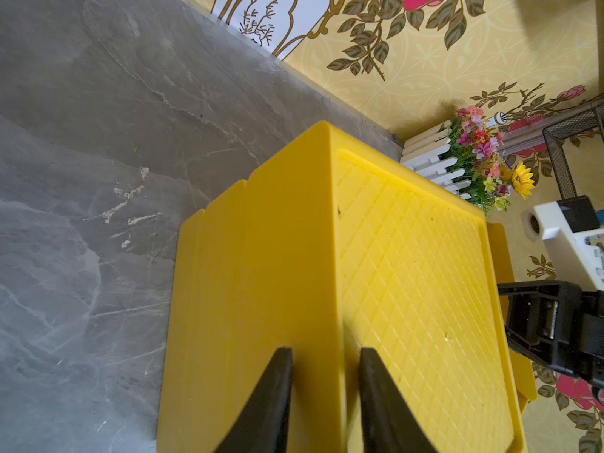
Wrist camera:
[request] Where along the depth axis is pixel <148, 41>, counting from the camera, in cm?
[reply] About 28.3 cm from the camera.
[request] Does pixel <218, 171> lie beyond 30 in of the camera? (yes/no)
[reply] no
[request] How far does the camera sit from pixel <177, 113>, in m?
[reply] Estimated at 0.289 m.
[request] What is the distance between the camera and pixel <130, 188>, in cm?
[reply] The depth is 25.1 cm.
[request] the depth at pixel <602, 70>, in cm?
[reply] It's about 41.5 cm away.
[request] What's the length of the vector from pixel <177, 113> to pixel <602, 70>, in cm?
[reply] Around 71.7 cm, point to point.
